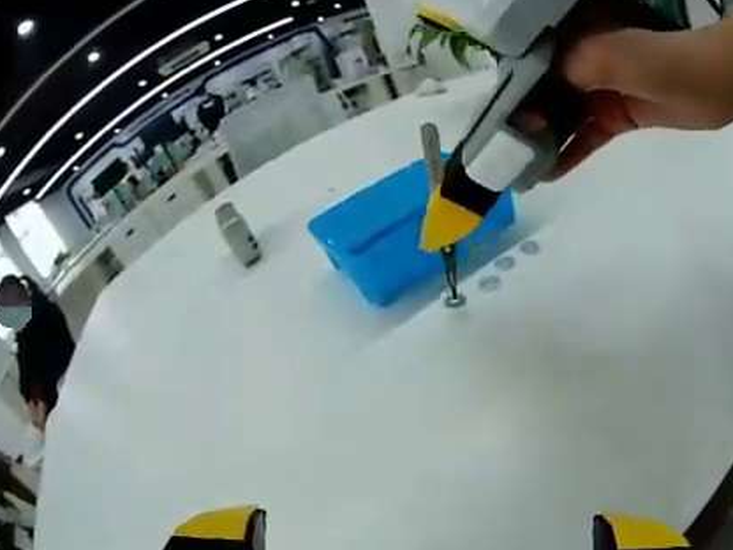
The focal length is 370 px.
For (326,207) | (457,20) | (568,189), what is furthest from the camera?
(326,207)

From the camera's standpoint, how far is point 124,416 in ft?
1.176

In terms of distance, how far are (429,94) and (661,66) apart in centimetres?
101.6

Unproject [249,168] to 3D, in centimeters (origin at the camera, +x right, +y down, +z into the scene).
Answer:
(-53.3, -48.5, 157.2)

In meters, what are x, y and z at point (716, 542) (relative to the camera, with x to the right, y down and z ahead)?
(0.153, 0.115, 0.075)

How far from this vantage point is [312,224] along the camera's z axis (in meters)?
0.364

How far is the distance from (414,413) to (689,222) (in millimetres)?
288

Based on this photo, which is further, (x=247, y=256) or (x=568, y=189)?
(x=247, y=256)

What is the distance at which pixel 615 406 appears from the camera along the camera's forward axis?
158 mm

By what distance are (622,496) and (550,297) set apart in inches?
5.83

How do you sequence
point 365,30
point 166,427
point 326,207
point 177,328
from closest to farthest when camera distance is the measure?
1. point 166,427
2. point 177,328
3. point 326,207
4. point 365,30

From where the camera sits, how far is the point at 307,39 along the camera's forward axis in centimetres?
454.4

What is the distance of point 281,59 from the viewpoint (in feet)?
14.996

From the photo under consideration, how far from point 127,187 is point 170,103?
1266 mm

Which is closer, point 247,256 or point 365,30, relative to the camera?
point 247,256

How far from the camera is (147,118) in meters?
4.244

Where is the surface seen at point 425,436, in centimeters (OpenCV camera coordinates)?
(3.2, 9.2, 19.7)

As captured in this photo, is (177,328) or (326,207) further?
(326,207)

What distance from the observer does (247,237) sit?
0.471 metres

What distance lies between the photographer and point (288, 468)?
21.7 centimetres

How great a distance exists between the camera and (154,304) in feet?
1.893

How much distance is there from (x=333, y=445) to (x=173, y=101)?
18.236 ft

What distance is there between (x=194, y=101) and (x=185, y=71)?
498 millimetres
